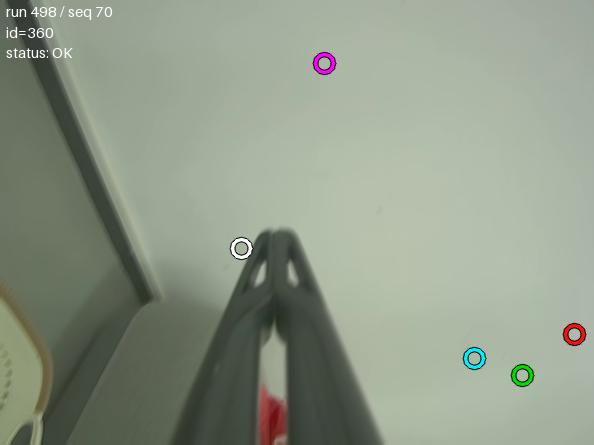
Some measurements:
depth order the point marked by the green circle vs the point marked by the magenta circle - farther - the point marked by the green circle
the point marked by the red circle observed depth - 793 mm
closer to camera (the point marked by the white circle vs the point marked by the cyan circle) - the point marked by the white circle
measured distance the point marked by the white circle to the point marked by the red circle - 774 mm
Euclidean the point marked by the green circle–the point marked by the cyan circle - 148 mm
